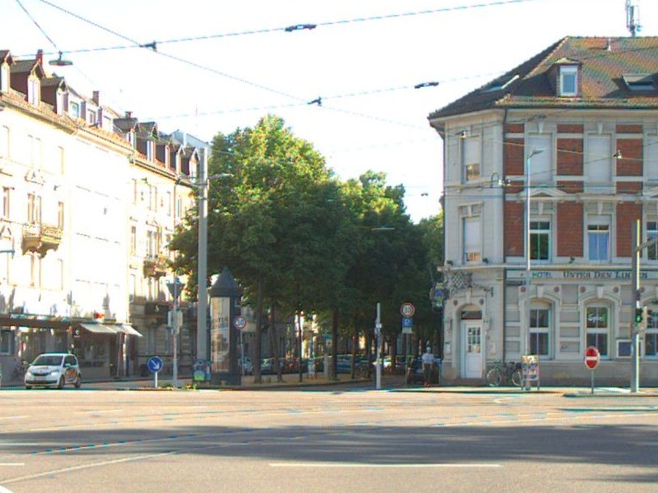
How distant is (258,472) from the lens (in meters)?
15.7

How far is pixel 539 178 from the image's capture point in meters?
59.3

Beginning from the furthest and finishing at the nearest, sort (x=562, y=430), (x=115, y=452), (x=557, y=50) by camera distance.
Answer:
(x=557, y=50) → (x=562, y=430) → (x=115, y=452)

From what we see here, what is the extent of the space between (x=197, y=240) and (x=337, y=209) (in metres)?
7.27

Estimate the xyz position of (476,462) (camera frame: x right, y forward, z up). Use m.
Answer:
(1.85, 17.36, -2.59)

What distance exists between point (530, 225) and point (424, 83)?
37.5 m

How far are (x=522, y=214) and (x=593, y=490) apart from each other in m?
45.0

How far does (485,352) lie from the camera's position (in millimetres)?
58787

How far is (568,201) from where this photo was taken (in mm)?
59177

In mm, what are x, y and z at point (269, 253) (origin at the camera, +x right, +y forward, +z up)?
(-2978, 68775, -331)

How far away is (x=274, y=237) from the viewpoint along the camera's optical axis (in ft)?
220

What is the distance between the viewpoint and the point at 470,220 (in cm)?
6019

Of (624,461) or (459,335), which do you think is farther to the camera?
(459,335)

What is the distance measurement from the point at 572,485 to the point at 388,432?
26.3 feet

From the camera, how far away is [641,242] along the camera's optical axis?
5945 cm

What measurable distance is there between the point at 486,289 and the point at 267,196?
559 inches

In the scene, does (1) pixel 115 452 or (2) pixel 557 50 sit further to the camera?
(2) pixel 557 50

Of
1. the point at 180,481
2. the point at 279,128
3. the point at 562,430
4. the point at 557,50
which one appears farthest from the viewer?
the point at 279,128

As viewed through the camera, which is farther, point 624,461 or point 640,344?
point 640,344

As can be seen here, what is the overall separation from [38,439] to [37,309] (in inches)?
2361

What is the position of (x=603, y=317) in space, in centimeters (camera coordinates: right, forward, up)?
(1163, 5962, -290)

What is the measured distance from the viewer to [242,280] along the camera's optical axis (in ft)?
240

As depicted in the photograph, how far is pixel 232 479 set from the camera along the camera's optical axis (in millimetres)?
14619
